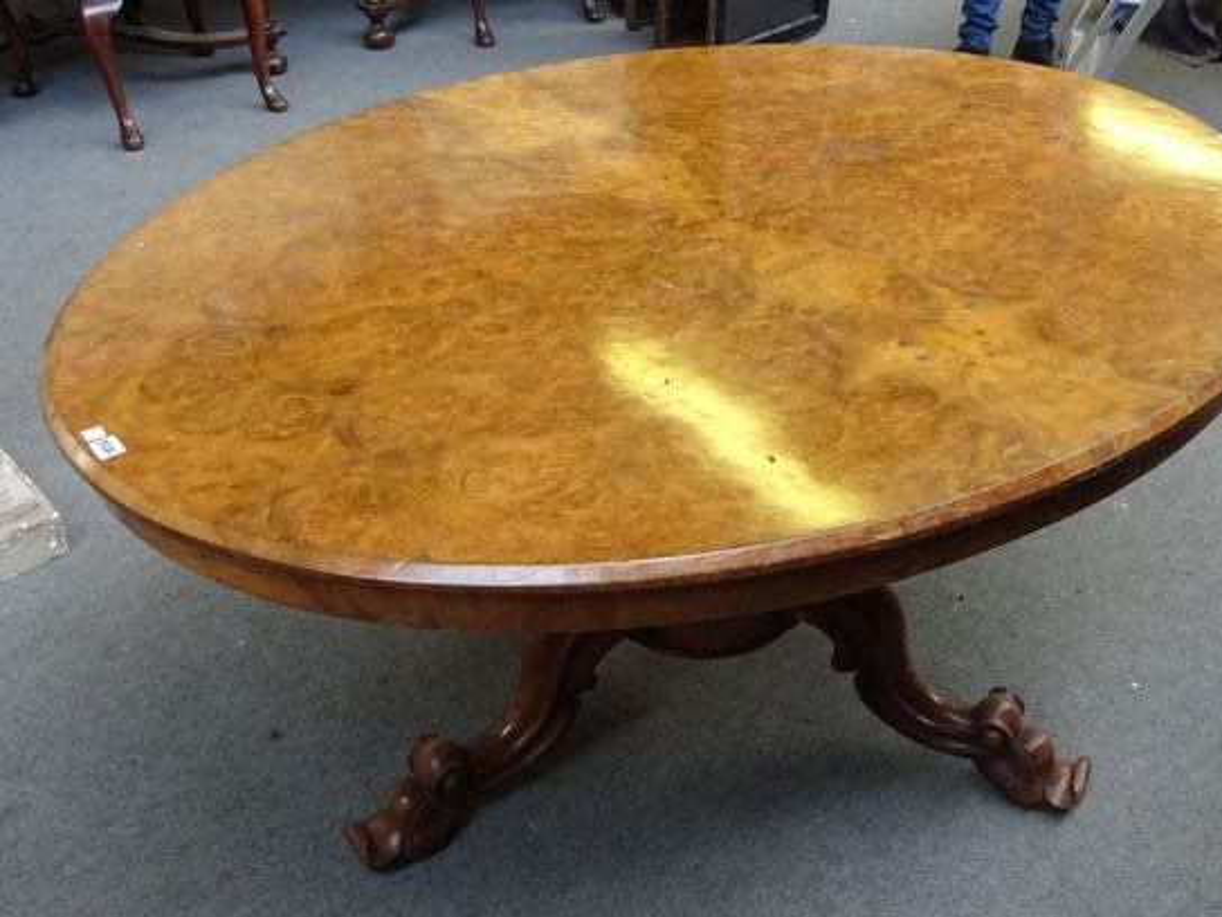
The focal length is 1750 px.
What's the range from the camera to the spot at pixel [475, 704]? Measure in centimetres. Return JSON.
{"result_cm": 230.7}
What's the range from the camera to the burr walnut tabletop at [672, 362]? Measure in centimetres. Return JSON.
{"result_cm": 174.4}
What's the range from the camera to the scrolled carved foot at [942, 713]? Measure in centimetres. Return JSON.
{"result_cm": 214.5}
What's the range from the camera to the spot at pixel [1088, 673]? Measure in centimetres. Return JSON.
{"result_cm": 233.6}
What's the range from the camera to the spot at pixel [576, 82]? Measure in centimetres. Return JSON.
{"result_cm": 232.4}
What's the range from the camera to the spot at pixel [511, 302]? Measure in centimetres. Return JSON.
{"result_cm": 184.2}
